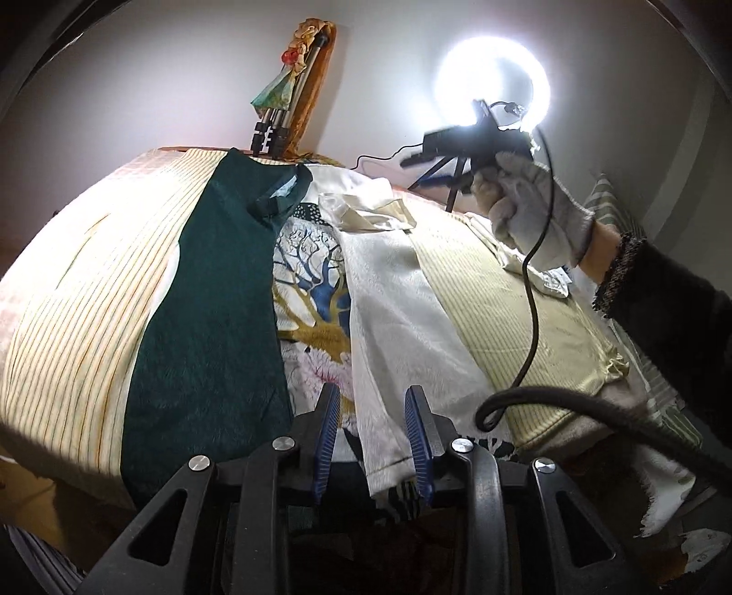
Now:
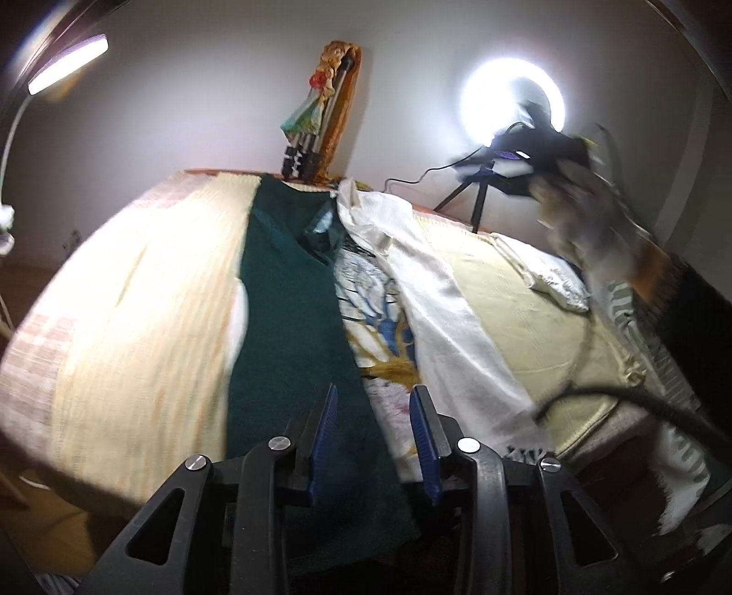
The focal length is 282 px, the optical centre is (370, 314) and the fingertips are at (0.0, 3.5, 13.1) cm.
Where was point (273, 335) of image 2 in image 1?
[198, 295]
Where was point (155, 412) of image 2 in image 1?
[78, 367]
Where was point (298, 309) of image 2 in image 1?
[229, 271]
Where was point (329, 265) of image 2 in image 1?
[274, 230]
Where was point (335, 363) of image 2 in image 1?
[254, 324]
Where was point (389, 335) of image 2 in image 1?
[323, 299]
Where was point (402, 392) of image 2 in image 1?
[325, 359]
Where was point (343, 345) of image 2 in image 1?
[267, 307]
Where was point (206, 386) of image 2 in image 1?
[126, 343]
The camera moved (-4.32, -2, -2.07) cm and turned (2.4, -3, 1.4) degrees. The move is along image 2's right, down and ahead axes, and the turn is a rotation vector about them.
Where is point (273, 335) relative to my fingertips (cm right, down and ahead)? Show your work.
In image 1: (198, 295)
Lens distortion: too large to triangulate
Depth by eye ≈ 20.7 cm
Right of the camera ≈ -7.4 cm
Down from the camera ≈ 1.7 cm
From the fingertips = (right, down, depth) - fingertips = (-7.4, 1.7, 20.7) - (0.0, 3.5, 13.1) = (-7.4, -1.8, 7.6) cm
Would closing now pinch that exact spot? no
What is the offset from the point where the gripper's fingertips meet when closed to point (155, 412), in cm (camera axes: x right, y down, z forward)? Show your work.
In image 1: (78, 367)
Lens distortion: too large to triangulate
Depth by eye ≈ 13.3 cm
Right of the camera ≈ -13.7 cm
Down from the camera ≈ 6.3 cm
From the fingertips = (right, down, depth) - fingertips = (-13.7, 6.3, 13.3) - (0.0, 3.5, 13.1) = (-13.7, 2.8, 0.2) cm
Would closing now pinch that exact spot? no
